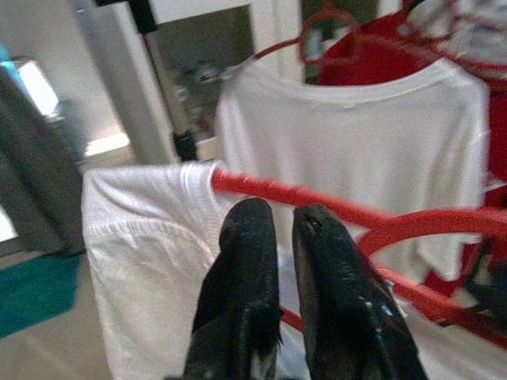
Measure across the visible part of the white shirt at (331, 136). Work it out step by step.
Real span ≈ 37.0 cm
Opposite edges: (219, 136), (487, 136)
Apparent span = 487 - 219 = 268 px
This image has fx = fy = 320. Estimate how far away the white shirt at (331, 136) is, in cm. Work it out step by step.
Distance from the camera = focal length · real span / apparent span = 320 · 37.0 / 268 = 44.2 cm
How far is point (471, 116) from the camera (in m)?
0.35
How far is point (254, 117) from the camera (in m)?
0.48
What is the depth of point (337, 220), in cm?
7.7
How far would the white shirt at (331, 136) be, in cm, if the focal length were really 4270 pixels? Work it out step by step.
Distance from the camera = focal length · real span / apparent span = 4270 · 37.0 / 268 = 589.5 cm
